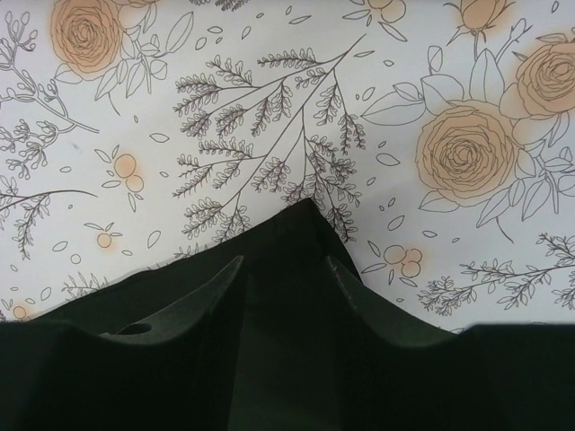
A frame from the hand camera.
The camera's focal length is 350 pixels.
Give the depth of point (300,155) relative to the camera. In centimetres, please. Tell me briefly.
Close to 15.7 cm.

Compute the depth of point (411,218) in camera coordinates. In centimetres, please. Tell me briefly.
Looks like 15.2 cm.

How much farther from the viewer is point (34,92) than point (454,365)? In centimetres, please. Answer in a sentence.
Point (34,92) is farther by 13.7 cm.

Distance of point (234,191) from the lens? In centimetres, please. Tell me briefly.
Roughly 16.6 cm.

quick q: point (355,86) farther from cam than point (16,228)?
no

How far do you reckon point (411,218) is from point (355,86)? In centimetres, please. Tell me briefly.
About 6.1 cm, straight-line.

